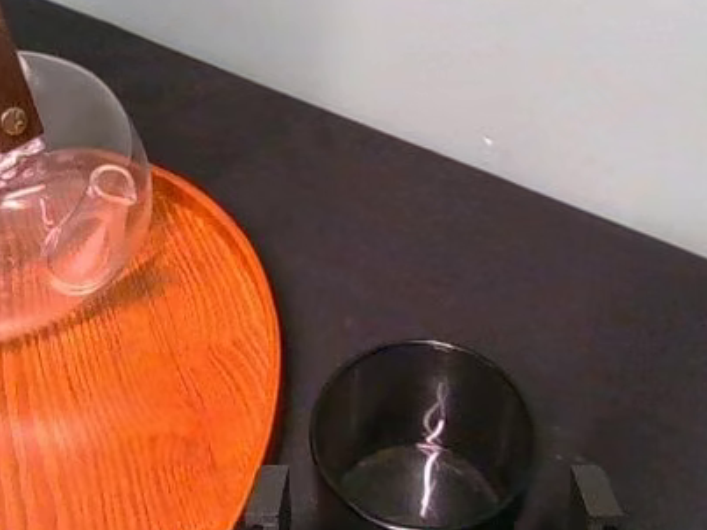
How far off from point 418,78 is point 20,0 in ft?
1.27

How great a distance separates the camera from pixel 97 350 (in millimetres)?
298

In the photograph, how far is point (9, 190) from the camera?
10.26 inches

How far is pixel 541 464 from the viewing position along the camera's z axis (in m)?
0.25

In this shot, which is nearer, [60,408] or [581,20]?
[60,408]

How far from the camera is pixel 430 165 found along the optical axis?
15.60 inches

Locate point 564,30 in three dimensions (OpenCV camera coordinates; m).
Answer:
(0.099, -0.110, 0.319)

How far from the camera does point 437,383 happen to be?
0.23 m

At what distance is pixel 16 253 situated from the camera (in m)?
0.27

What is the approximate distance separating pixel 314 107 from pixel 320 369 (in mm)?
216

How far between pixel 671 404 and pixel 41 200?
256mm

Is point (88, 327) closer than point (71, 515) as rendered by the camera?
No

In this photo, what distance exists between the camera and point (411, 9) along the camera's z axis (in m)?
0.37

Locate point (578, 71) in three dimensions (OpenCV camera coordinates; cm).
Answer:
(10.8, -9.3, 32.5)

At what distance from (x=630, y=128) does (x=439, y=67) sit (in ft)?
0.36

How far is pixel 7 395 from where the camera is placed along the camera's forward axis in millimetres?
281
